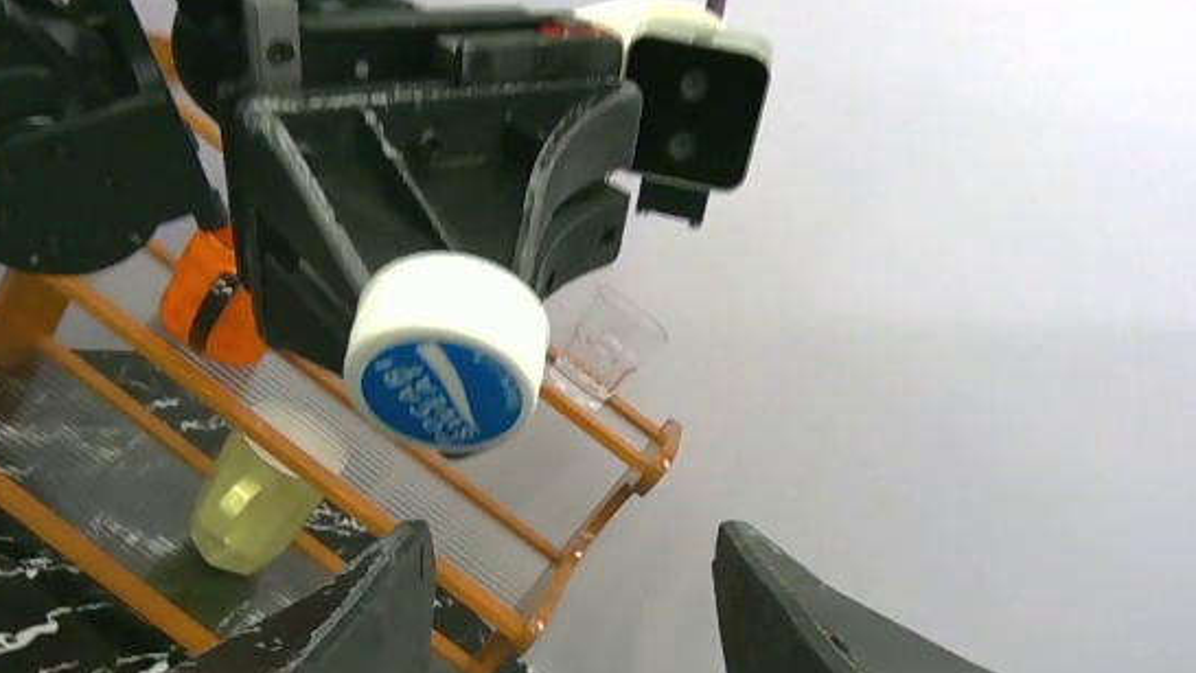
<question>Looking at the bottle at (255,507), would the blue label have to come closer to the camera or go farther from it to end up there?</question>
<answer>farther</answer>
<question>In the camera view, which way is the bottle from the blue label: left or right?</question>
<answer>left</answer>
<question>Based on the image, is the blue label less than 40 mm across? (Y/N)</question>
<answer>Y</answer>
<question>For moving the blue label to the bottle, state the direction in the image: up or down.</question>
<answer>down</answer>
